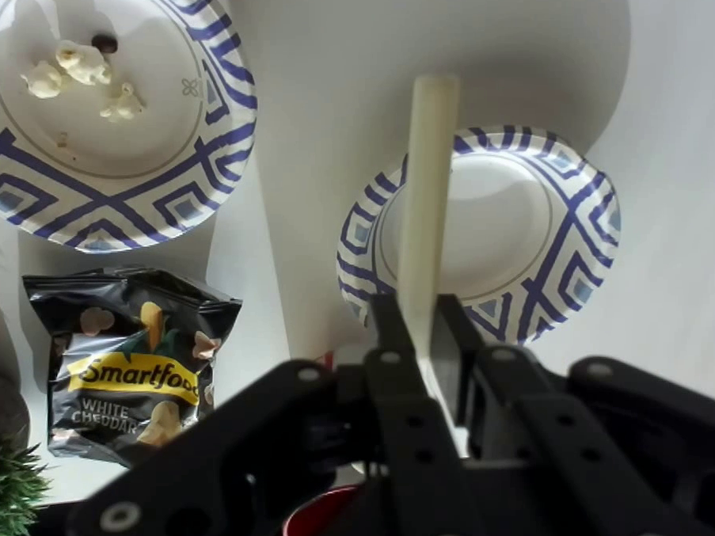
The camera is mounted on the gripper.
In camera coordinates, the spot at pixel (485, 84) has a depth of 29.8 centimetres.
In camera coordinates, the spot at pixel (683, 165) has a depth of 33.6 centimetres.
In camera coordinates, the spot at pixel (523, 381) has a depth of 12.1 centimetres.
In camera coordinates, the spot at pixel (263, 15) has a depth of 26.7 centimetres.
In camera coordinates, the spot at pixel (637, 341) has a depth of 41.3 centimetres.
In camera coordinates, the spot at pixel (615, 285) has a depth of 38.3 centimetres.
